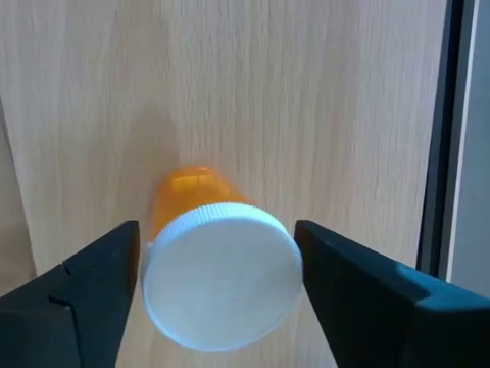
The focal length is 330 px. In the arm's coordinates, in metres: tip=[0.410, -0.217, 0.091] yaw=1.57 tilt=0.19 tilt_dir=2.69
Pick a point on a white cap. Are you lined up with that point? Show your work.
White cap: pixel (221, 268)
Where the gripper would land: (229, 242)
Error right in the image ≈ -0.006 m
Error up in the image ≈ 0.002 m
Image right, in the arm's axes = (cos(yaw), sin(yaw)) = (cos(1.57), sin(1.57)) = (0.001, 1.000)
Image up, in the arm's axes = (-sin(yaw), cos(yaw)) = (-1.000, 0.001)
Move = error right × image right + error up × image up = -0.006 × (0.001, 1.000) + 0.002 × (-1.000, 0.001) = (-0.002, -0.006) m
Target = tip + move = (0.410, -0.217) + (-0.002, -0.006) = (0.408, -0.223) m
Distance to move = √((-0.002)² + (-0.006)²) = 0.006 m
Lined up (within 0.02 m)? 0.006 < 0.02, so yes
